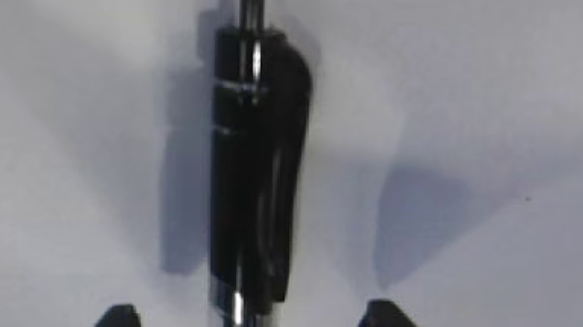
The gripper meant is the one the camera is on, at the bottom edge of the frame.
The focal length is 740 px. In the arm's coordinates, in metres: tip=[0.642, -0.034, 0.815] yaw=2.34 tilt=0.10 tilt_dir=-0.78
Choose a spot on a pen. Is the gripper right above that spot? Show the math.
Pen: at (252, 182)
Where the gripper would land: (247, 296)
Offset right in the picture ≈ 0.000 m
Offset up in the picture ≈ 0.021 m
Picture right, in the arm's axes = (cos(yaw), sin(yaw)) = (cos(2.34), sin(2.34)) = (-0.696, 0.718)
Picture up, in the arm's axes = (-sin(yaw), cos(yaw)) = (-0.718, -0.696)
Move = offset right × picture right + offset up × picture up = 0.000 × (-0.696, 0.718) + 0.021 × (-0.718, -0.696) = (-0.015, -0.015) m
New position = tip + move = (0.642, -0.034) + (-0.015, -0.015) = (0.627, -0.049) m
Distance to move = √((-0.015)² + (-0.015)²) = 0.021 m
Lined up (within 0.02 m)? 0.021 ≥ 0.02, so no
